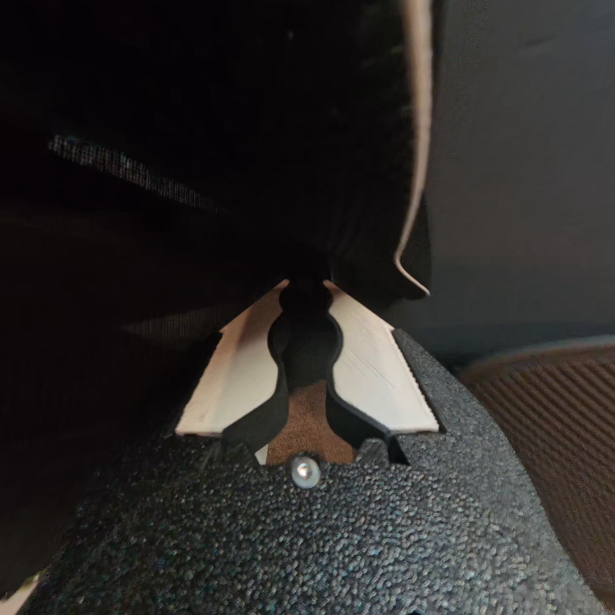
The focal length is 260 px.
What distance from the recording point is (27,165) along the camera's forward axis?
9.0 centimetres

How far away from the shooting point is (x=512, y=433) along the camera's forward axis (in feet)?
0.37

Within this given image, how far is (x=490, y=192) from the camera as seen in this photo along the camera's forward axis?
0.29 m

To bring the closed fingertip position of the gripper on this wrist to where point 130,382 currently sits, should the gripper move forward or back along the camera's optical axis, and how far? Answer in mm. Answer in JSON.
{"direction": "back", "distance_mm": 52}

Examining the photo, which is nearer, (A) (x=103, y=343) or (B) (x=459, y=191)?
(A) (x=103, y=343)

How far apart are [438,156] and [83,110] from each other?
381mm

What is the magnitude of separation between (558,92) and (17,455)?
0.48 metres

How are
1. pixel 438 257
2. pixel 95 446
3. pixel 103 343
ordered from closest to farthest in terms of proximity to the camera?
pixel 95 446 → pixel 103 343 → pixel 438 257

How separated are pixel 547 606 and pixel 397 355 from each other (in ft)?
0.18

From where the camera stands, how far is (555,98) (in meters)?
0.28

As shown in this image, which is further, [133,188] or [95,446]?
[133,188]

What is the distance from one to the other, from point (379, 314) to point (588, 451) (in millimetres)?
226

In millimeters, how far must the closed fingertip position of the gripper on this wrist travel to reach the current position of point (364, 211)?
56

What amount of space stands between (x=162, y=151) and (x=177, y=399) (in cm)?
5.9

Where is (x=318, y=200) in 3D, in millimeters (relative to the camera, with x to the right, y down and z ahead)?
(2, -22, 52)

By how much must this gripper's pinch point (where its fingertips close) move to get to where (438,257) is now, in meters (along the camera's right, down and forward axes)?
(0.156, -0.045, 0.153)

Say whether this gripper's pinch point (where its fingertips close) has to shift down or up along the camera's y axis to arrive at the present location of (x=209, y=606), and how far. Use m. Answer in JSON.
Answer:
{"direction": "down", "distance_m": 0.057}

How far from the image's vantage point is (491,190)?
29.3 centimetres

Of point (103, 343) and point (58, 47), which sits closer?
point (58, 47)

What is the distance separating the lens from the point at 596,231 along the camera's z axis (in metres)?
0.25

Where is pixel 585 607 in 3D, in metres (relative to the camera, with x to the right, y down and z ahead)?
(0.043, 0.046, 0.040)

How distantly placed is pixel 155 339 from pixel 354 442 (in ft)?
0.29

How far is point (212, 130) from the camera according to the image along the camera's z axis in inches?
1.46

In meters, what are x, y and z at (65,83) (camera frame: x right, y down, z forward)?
(-0.029, -0.027, 0.031)

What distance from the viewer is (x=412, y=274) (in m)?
0.23

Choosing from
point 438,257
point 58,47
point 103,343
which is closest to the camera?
point 58,47

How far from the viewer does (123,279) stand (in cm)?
10.7
